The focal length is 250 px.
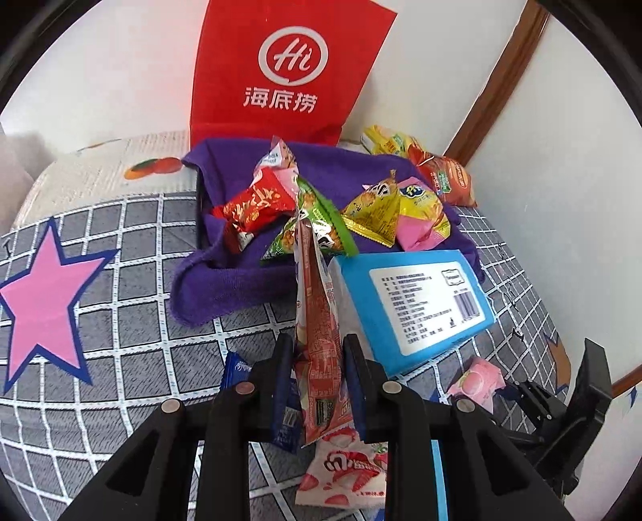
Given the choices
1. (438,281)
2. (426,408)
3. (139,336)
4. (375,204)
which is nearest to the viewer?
(426,408)

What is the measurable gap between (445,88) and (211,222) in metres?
0.619

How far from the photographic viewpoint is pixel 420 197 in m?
0.268

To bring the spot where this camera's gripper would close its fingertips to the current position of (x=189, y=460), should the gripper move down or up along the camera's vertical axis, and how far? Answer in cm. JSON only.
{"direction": "down", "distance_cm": 2.1}

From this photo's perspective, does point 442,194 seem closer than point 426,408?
No

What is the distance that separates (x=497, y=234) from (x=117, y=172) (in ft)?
2.360

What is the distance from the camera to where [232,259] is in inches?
7.79

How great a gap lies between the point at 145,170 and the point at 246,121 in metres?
0.146

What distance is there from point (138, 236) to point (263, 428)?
0.208m

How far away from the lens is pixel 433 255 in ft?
0.664

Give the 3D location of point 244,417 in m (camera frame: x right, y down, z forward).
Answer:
(-0.022, 0.044, 0.066)

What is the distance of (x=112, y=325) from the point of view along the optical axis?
0.450 ft

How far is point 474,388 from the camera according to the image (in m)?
0.182

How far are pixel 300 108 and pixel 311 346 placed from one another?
0.304 m

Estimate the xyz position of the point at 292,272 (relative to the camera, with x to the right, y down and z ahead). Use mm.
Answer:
(-17, -4, 175)

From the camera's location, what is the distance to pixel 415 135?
0.523 meters

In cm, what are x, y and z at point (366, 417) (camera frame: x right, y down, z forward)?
(1.6, 4.3, 6.7)

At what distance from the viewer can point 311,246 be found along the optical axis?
0.390 feet

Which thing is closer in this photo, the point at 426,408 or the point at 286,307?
the point at 426,408

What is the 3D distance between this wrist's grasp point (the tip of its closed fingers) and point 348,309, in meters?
0.034

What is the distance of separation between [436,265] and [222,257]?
0.171m

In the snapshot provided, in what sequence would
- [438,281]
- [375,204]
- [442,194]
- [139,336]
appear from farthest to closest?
[442,194]
[375,204]
[438,281]
[139,336]

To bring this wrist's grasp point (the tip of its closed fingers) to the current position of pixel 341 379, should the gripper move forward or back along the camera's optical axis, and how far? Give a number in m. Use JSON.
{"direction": "back", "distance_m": 0.022}

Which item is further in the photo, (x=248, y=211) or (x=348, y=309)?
(x=248, y=211)

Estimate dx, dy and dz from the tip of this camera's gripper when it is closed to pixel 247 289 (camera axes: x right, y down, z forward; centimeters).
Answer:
(-4.7, -2.7, 3.4)

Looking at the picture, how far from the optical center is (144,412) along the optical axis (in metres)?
0.115

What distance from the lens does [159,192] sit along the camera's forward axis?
22.0 cm
